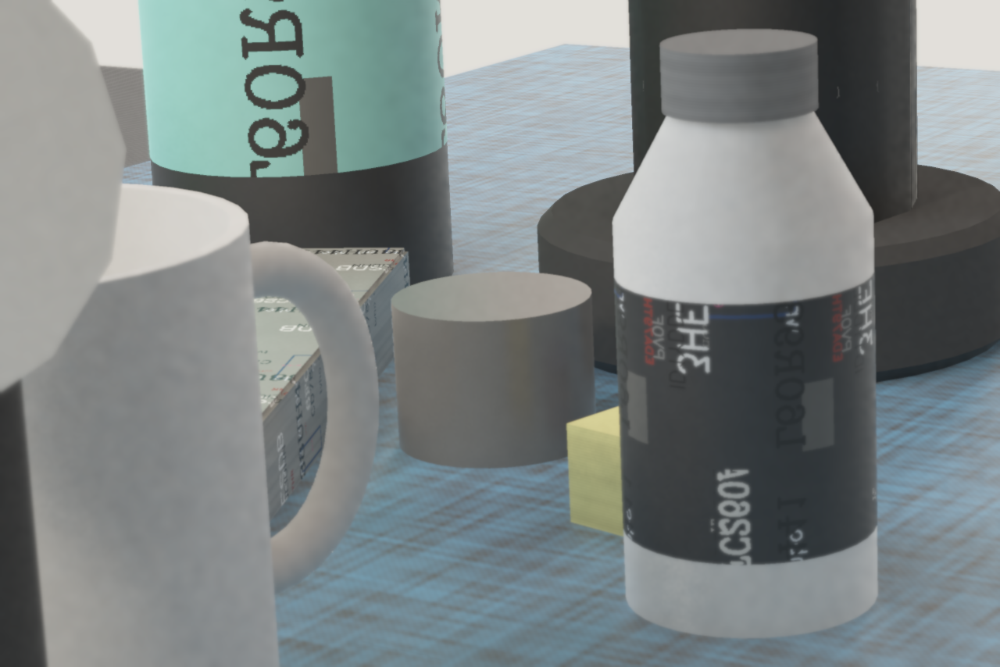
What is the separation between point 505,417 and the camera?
2.143 feet

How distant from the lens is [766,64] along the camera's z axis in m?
0.526

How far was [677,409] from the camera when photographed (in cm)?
53.7

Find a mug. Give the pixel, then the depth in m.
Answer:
(185, 444), 0.456 m

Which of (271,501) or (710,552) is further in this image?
(271,501)

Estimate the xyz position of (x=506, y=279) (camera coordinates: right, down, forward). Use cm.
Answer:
(0.2, -1.3, 68.6)

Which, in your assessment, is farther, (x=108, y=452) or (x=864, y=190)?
(x=864, y=190)

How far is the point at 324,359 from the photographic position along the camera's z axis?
0.530 m

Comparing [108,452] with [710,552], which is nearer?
[108,452]

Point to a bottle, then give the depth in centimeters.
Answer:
(746,351), 52.9 centimeters

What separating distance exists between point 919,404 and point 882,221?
6.0 cm

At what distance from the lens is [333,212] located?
800 millimetres

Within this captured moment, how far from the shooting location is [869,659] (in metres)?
0.531

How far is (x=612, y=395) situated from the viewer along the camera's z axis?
711 mm

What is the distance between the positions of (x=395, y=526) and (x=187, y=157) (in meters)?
0.218

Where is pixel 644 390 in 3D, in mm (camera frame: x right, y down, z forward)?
(28, 11, 542)

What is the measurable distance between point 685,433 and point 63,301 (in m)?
0.218

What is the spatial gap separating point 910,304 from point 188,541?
29.3cm

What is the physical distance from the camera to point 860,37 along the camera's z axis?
0.714m
